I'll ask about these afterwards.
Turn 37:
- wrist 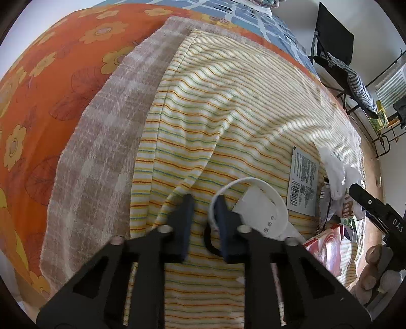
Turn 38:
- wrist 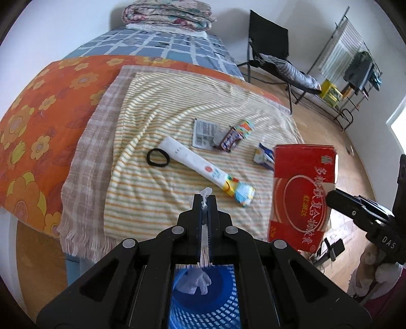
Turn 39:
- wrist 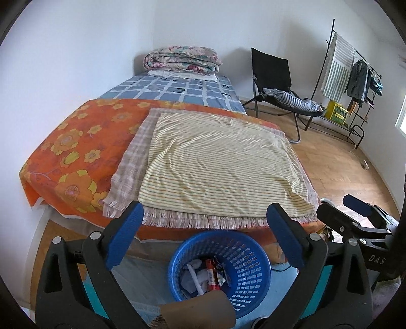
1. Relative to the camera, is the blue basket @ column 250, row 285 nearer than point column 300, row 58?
Yes.
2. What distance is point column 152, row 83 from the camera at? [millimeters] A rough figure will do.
Roughly 1104 mm.
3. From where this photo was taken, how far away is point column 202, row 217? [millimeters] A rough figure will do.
Roughly 341 mm.
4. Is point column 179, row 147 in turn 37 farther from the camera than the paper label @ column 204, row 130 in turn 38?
No.
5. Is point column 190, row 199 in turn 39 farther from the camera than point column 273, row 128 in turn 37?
Yes.
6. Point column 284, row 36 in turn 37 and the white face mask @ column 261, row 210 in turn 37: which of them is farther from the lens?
Point column 284, row 36 in turn 37.
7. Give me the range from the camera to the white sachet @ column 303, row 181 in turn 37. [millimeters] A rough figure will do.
Roughly 165 mm.
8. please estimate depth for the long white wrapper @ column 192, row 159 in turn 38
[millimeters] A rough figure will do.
Roughly 274 mm.
